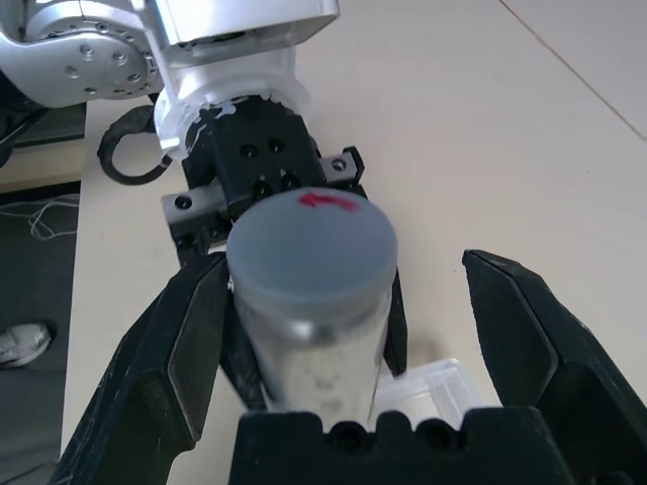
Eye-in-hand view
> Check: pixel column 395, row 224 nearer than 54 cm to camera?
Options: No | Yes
Yes
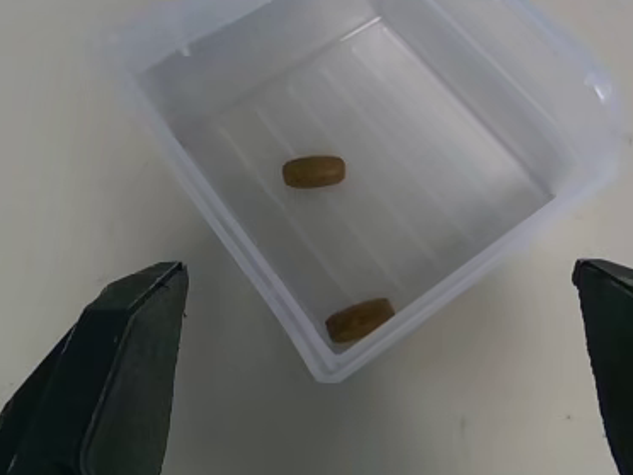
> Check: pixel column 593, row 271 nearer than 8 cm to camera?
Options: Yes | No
No
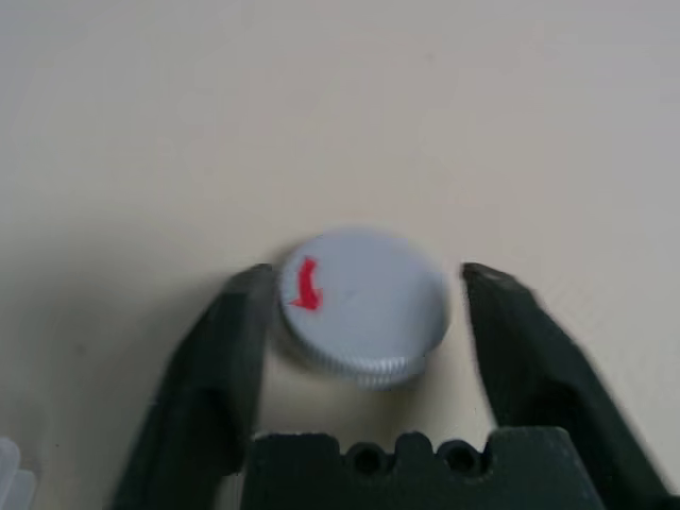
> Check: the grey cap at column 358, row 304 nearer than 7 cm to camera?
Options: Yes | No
No
